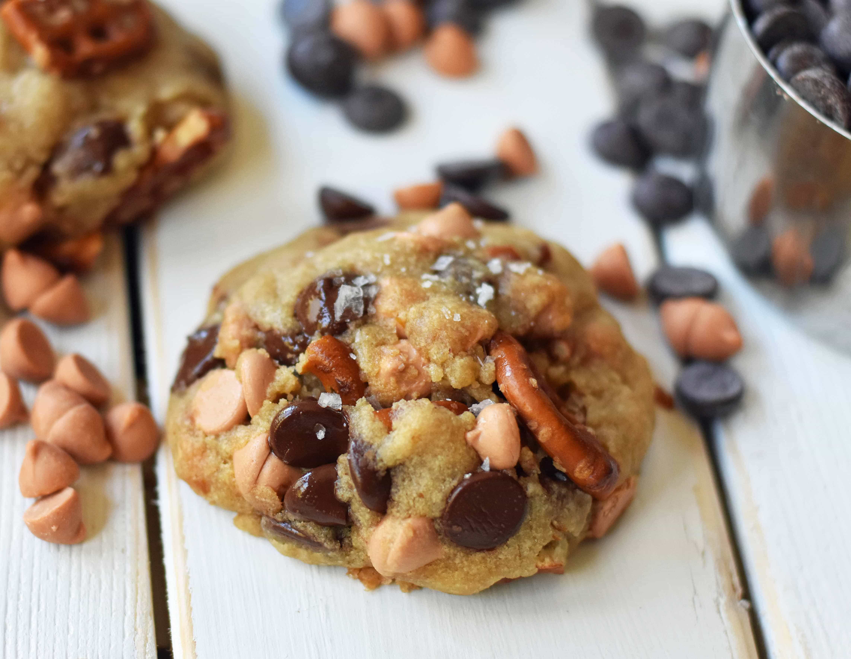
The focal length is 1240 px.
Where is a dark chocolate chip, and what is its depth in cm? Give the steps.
Location: (484, 510)
Opposite edges: (447, 536), (522, 485)
Size in pixels = √((522 − 447)² + (536 − 485)²) = 91 px
Real size ≈ 1.4 cm
Depth = focal length × real size ÷ size in pixels = 1240 × 1.4 ÷ 91 = 19.1 cm
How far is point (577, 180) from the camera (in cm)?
26.7
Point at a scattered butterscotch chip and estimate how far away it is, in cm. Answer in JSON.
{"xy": [57, 518], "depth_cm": 20.4}
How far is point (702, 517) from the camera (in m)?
0.219
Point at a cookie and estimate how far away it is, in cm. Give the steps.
Location: (414, 402)
Opposite edges: (176, 385), (653, 419)
Size in pixels = √((653 − 176)² + (419 − 385)²) = 478 px
Real size ≈ 7.8 cm
Depth = focal length × real size ÷ size in pixels = 1240 × 7.8 ÷ 478 = 20.2 cm
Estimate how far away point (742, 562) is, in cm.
21.7
